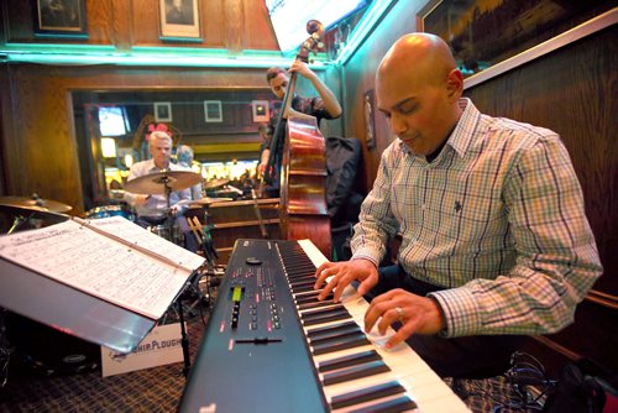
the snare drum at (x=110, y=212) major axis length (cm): 30
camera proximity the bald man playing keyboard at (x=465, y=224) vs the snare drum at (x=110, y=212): bald man playing keyboard
